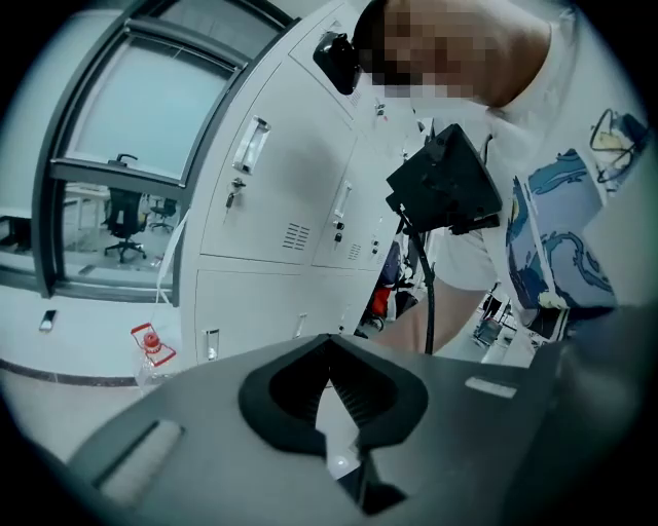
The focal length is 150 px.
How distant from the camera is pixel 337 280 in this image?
1.903 feet

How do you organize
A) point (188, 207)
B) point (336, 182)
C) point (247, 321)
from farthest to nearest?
point (336, 182) → point (247, 321) → point (188, 207)

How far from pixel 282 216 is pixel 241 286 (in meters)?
0.179

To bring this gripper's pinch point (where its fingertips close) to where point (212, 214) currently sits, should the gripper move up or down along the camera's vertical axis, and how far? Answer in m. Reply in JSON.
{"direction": "up", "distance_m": 0.135}

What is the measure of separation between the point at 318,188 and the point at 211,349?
19.26 inches

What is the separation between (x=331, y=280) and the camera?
0.552m

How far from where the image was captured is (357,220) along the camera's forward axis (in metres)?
0.532

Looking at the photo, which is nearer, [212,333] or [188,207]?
[188,207]

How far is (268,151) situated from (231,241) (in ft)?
0.615

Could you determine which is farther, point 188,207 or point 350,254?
point 350,254

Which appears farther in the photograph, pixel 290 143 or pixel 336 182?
pixel 336 182

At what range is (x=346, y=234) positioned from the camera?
52.0 centimetres

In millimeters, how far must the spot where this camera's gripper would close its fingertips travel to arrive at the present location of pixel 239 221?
266

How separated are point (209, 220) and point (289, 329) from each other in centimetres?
39.8

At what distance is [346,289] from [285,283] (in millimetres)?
330

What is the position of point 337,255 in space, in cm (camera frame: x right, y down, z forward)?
(3.3, -2.2, 52.2)

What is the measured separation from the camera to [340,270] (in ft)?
1.871

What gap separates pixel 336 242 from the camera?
496mm

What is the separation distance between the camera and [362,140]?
0.406 metres

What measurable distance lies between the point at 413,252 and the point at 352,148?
1377 mm

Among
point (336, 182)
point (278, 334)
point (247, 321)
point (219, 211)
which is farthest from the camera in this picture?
point (278, 334)

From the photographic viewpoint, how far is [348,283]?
646mm

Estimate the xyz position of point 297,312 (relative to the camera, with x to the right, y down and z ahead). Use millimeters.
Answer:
(-98, 166, 481)

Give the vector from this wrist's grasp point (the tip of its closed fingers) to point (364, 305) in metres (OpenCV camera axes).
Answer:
(0.211, 0.212, 0.789)

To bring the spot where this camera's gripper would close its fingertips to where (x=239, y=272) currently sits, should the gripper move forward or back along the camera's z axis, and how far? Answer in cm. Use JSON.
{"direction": "forward", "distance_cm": 19.0}

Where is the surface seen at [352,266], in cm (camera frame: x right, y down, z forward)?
(9.7, 2.0, 61.9)

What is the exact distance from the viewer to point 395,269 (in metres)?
1.216
